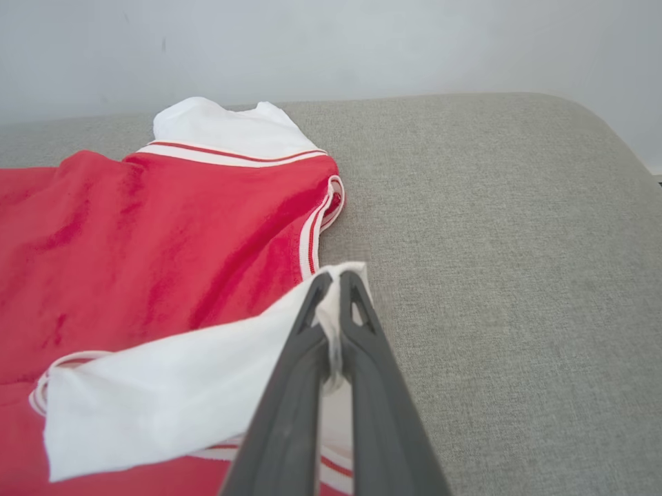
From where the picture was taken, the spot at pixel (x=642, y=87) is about 52.1 centimeters away.
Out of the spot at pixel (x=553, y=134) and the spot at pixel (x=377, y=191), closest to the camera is the spot at pixel (x=377, y=191).
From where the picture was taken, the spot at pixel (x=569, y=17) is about 44.7 centimeters away.
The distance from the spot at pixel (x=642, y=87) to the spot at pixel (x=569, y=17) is 20.4 centimeters.
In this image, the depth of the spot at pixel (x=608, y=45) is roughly 47.2 centimeters.
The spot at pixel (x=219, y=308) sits 20.4 centimeters from the camera.
